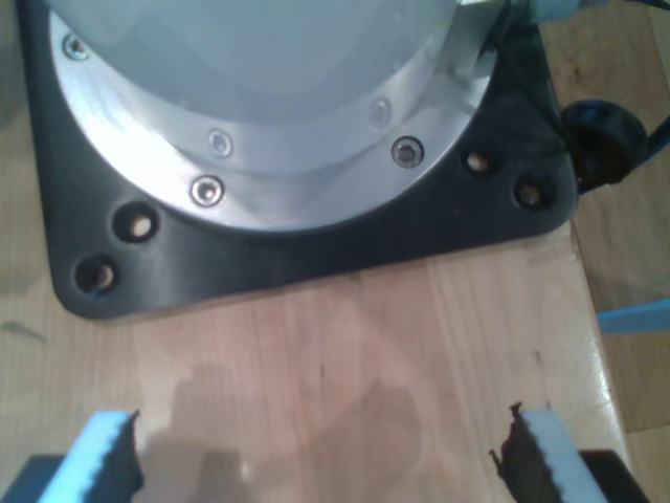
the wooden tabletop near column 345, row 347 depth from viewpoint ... 7 inches
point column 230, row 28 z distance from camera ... 3 inches
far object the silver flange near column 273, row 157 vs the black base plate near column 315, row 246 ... The black base plate
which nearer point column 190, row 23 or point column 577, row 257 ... Point column 190, row 23
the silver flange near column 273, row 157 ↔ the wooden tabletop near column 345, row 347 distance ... 3 inches
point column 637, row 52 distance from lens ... 42 inches
